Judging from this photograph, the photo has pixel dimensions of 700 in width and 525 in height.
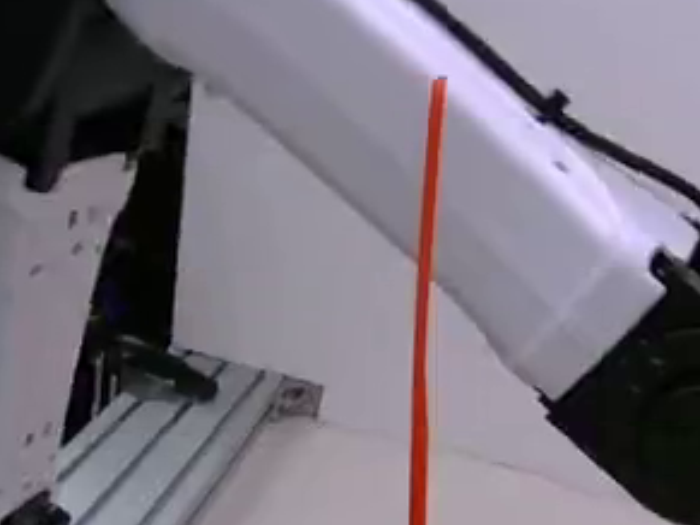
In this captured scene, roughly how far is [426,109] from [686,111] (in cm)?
56.4

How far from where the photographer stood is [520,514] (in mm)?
819

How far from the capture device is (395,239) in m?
0.269

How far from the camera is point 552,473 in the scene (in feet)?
2.885

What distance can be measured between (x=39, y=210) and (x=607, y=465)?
20.6cm

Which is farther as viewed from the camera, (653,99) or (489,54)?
(653,99)

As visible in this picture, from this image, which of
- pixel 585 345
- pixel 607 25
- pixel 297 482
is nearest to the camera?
pixel 585 345

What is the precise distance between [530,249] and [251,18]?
99mm

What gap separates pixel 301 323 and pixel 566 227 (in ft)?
2.182

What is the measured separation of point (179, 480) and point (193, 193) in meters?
0.276

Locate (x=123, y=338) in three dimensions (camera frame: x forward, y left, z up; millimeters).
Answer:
(868, 204, -70)

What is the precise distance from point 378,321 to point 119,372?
0.241m

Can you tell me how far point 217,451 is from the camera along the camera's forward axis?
0.780 metres

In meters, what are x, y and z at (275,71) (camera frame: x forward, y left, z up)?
(0.269, 0.020, 0.052)

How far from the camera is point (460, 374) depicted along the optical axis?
873 millimetres

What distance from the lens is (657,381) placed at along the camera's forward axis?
9.40 inches

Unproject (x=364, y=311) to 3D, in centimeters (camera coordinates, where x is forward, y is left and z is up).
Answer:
(87.8, -1.4, -4.7)

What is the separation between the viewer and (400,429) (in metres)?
0.905

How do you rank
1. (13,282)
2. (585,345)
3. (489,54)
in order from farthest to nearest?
(13,282) > (489,54) > (585,345)

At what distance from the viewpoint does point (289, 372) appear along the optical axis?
916 millimetres

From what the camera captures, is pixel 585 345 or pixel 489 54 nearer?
pixel 585 345

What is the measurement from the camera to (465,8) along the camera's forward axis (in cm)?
77.1

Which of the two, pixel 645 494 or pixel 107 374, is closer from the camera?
pixel 645 494
